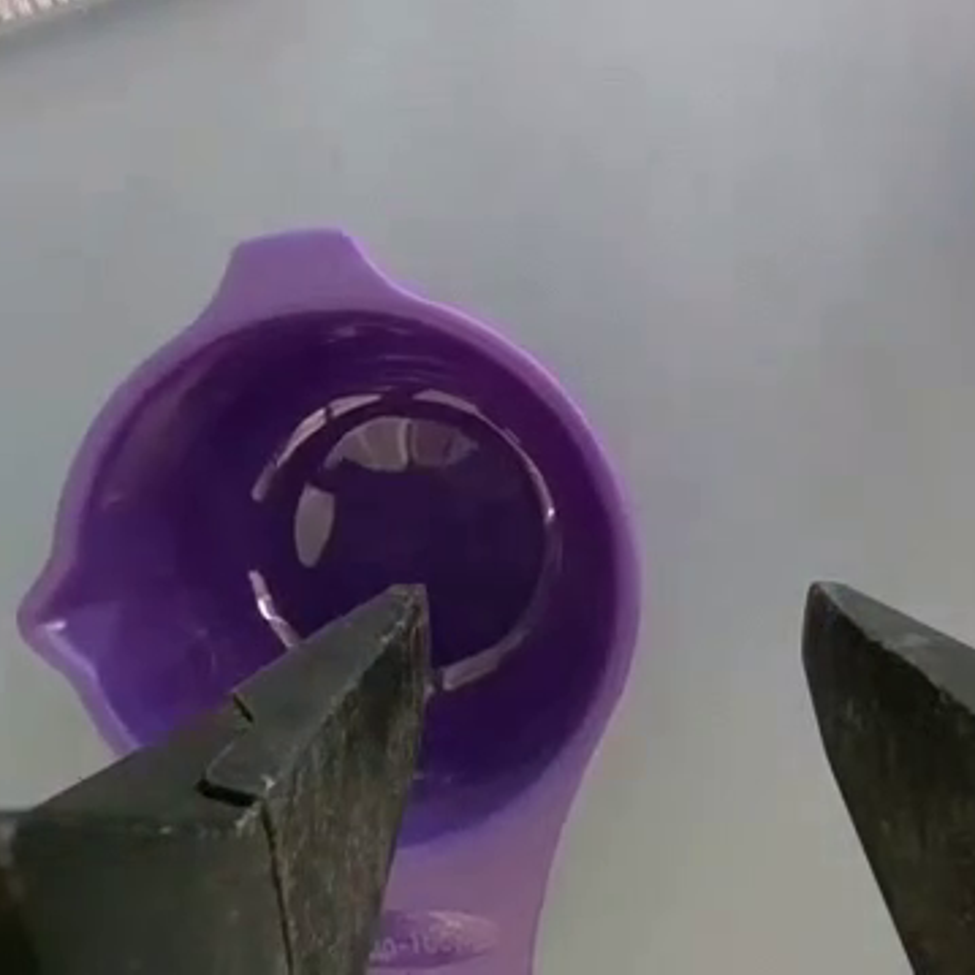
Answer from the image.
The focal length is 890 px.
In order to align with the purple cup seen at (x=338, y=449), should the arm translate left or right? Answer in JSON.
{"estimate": "left"}
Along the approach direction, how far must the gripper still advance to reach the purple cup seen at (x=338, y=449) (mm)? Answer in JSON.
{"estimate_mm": 55}
